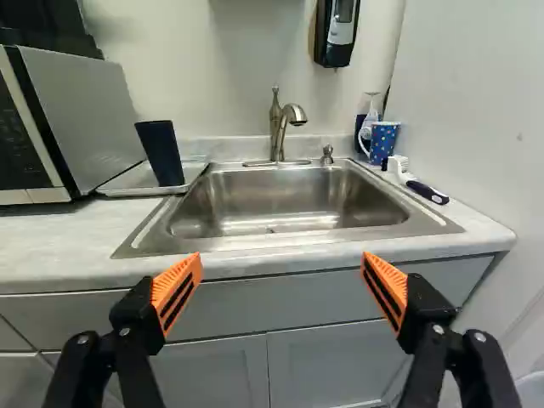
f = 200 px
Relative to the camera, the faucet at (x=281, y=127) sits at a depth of 648 millimetres.
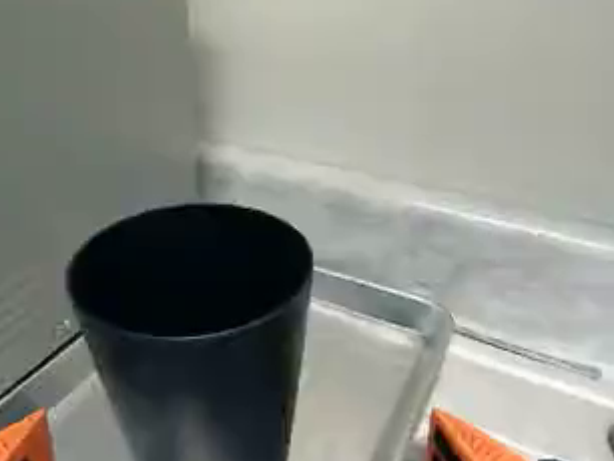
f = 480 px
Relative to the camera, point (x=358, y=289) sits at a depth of 416 millimetres.
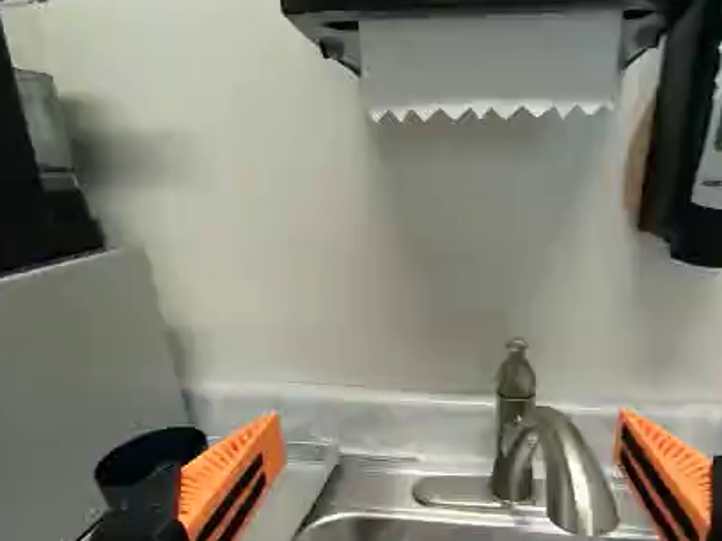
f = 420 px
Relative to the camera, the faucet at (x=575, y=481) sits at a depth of 268 millimetres.
